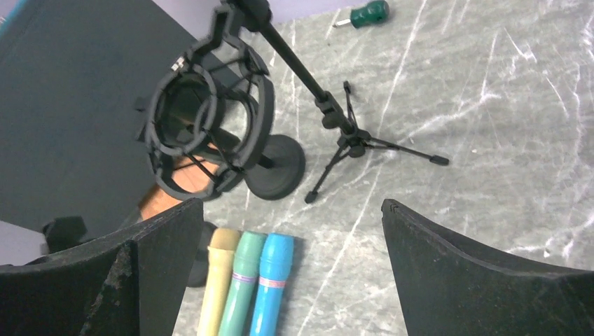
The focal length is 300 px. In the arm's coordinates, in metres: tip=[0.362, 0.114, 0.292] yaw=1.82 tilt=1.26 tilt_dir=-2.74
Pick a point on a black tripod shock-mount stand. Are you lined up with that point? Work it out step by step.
Black tripod shock-mount stand: at (355, 141)
Where the gripper would land, going straight down: (396, 249)
Gap right in the picture ≈ -0.027 m
Gap up in the picture ≈ 0.130 m
Picture right, in the arm's axes = (cos(yaw), sin(yaw)) = (cos(1.82), sin(1.82)) = (-0.247, 0.969)
Picture up, in the arm's axes = (-sin(yaw), cos(yaw)) = (-0.969, -0.247)
Move = gap right × picture right + gap up × picture up = -0.027 × (-0.247, 0.969) + 0.130 × (-0.969, -0.247) = (-0.119, -0.058) m
New position = tip + move = (0.362, 0.114) + (-0.119, -0.058) = (0.243, 0.056) m
Length of the move = √((-0.119)² + (-0.058)²) = 0.132 m
Lined up (within 0.02 m)? 0.132 ≥ 0.02, so no
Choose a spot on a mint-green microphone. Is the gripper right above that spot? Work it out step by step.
Mint-green microphone: at (246, 262)
Where the gripper would land, going straight down: (396, 249)
Gap right in the picture ≈ -0.202 m
Gap up in the picture ≈ -0.014 m
Picture right, in the arm's axes = (cos(yaw), sin(yaw)) = (cos(1.82), sin(1.82)) = (-0.247, 0.969)
Picture up, in the arm's axes = (-sin(yaw), cos(yaw)) = (-0.969, -0.247)
Move = gap right × picture right + gap up × picture up = -0.202 × (-0.247, 0.969) + (-0.014) × (-0.969, -0.247) = (0.063, -0.192) m
New position = tip + move = (0.362, 0.114) + (0.063, -0.192) = (0.425, -0.078) m
Length of the move = √(0.063² + (-0.192)²) = 0.202 m
Lined up (within 0.02 m)? 0.202 ≥ 0.02, so no
